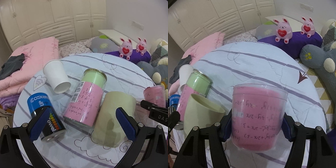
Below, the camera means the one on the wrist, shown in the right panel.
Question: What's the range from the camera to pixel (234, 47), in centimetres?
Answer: 26

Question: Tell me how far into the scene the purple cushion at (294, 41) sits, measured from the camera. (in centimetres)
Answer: 42

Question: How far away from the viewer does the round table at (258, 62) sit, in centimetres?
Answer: 19

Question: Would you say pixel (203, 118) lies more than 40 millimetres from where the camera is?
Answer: yes

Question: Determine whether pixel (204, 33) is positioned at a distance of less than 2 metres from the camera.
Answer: yes

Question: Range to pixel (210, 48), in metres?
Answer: 0.78

